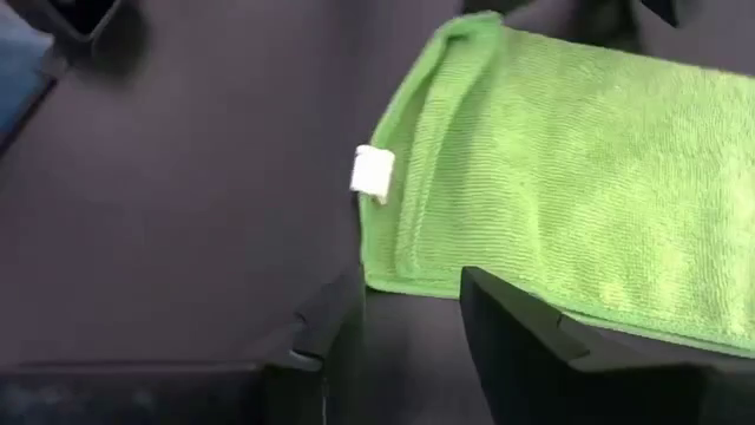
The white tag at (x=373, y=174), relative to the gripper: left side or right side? left
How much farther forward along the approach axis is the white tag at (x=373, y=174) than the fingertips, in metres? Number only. 0.081
